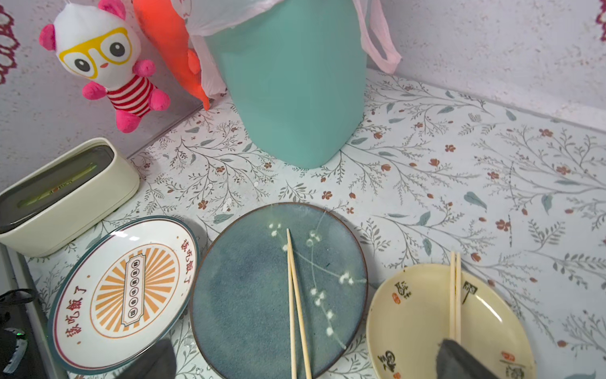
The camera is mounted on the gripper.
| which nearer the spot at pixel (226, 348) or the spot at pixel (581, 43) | The spot at pixel (226, 348). |
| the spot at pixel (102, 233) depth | 45.2 cm. |
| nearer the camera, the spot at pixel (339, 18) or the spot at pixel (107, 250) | The spot at pixel (339, 18). |
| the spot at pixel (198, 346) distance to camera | 28.8 cm. |
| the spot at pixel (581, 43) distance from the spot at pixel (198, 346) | 65.7 cm. |
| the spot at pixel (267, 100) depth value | 37.4 cm. |
